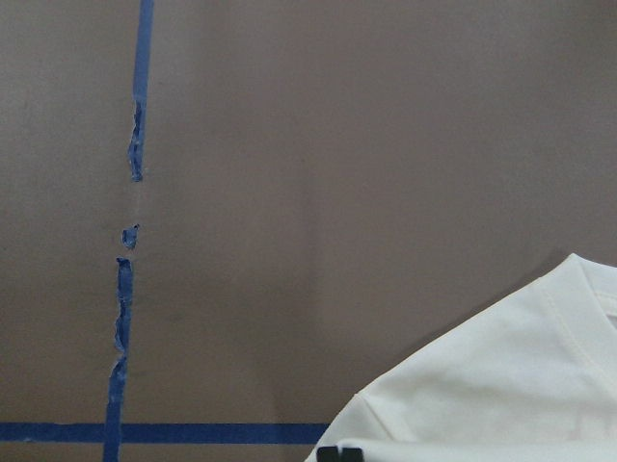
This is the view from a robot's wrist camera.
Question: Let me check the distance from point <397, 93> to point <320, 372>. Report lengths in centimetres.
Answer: approximately 17 centimetres

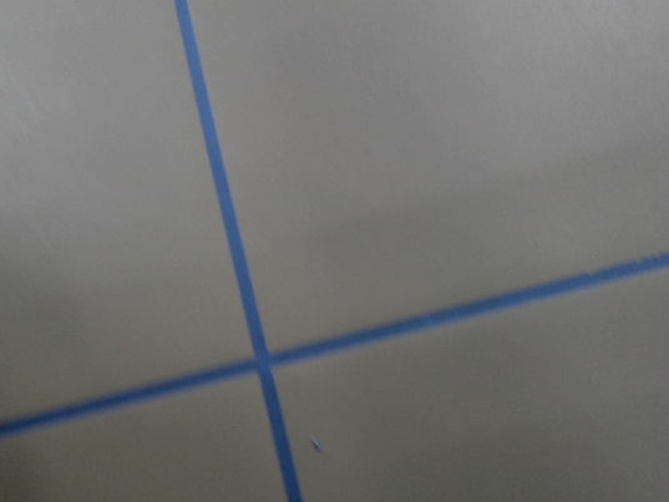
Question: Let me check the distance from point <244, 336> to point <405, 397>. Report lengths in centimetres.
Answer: approximately 12 centimetres

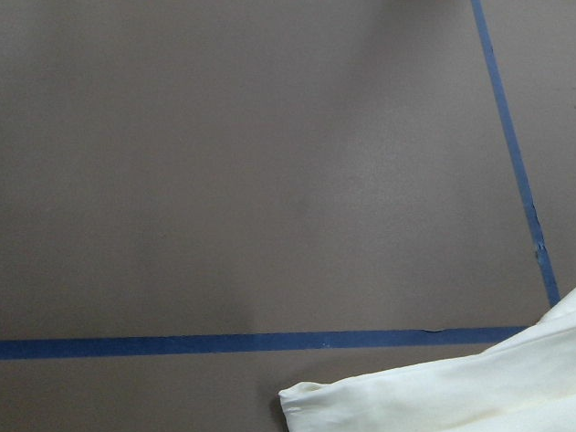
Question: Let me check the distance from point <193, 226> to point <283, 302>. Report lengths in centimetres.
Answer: approximately 7 centimetres

